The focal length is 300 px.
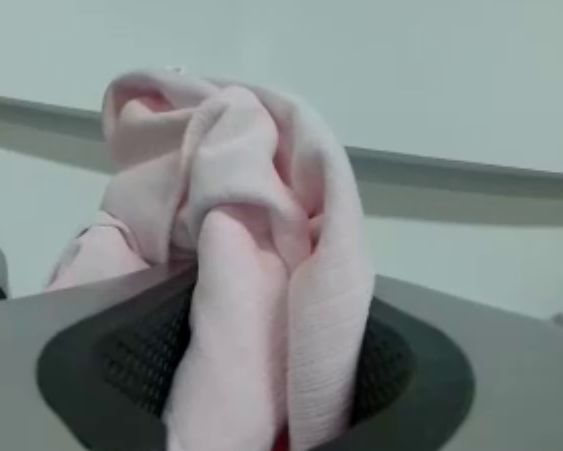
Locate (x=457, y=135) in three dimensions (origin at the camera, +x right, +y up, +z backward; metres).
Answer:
(0.469, 0.209, -0.717)

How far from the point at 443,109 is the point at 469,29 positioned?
1.014 feet

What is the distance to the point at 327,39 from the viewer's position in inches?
27.34

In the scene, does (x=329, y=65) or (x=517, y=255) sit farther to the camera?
(x=517, y=255)

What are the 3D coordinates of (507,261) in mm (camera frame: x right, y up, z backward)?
(736, -163, -920)

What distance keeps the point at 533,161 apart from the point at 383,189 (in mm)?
451

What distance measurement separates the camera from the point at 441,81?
71.1cm

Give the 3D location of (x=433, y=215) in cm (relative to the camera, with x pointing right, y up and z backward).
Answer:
(46.3, 1.1, -90.1)

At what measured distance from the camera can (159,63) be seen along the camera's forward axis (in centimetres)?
68.2

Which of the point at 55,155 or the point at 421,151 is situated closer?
the point at 421,151

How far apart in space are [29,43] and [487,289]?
5.509 feet

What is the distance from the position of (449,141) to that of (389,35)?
337mm

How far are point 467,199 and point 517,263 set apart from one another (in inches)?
11.66

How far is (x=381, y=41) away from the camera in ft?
2.298

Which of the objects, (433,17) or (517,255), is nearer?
(433,17)

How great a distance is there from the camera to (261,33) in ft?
2.254

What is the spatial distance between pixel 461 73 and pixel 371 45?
279mm

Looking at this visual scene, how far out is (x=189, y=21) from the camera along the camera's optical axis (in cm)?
67.9

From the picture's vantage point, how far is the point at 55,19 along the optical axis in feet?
2.175

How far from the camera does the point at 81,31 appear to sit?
66.9 cm

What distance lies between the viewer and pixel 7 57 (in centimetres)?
66.3
